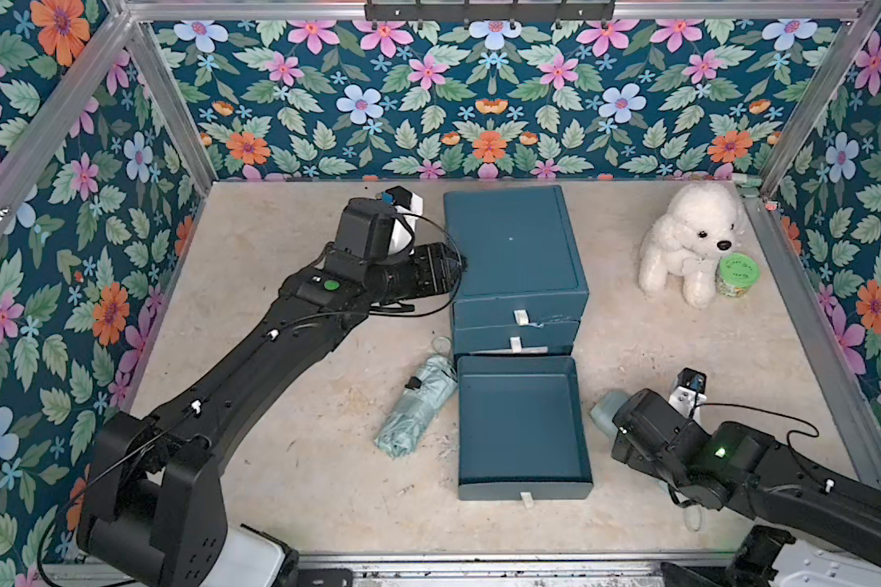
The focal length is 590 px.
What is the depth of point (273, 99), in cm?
110.5
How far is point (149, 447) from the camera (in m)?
0.46
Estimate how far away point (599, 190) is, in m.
1.22
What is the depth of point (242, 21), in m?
0.98
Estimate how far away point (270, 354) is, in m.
0.53
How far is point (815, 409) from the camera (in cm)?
92.3
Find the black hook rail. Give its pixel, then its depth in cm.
(516, 13), 93.6 cm
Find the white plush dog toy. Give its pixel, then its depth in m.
(703, 224), 0.923 m
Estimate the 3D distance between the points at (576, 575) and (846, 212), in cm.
76.0
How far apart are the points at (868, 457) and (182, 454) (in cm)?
95.7
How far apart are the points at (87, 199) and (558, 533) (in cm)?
85.0
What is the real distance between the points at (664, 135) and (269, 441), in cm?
92.1
